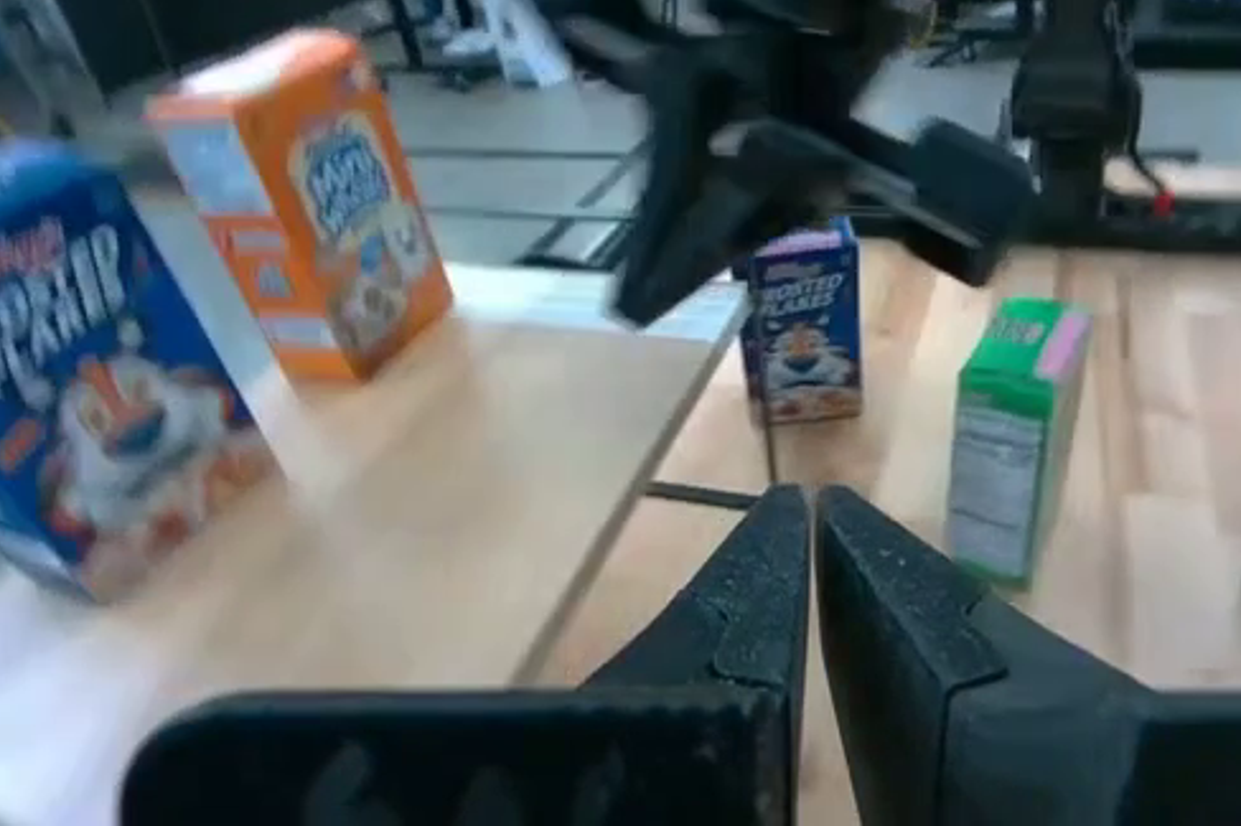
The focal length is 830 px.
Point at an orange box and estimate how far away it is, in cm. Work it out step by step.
Location: (273, 125)
Endpoints: (240, 57), (395, 352)
Size in pixels = √((395 - 240)² + (352 - 57)²) = 333 px
Physical size ≈ 12.7 cm
Distance from the camera = focal length · physical size / size in pixels = 830 · 12.7 / 333 = 31.7 cm
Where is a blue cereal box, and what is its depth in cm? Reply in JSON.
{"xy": [85, 433], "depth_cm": 24.2}
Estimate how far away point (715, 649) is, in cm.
6.4
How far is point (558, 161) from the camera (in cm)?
319.5
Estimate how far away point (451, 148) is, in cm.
344.1
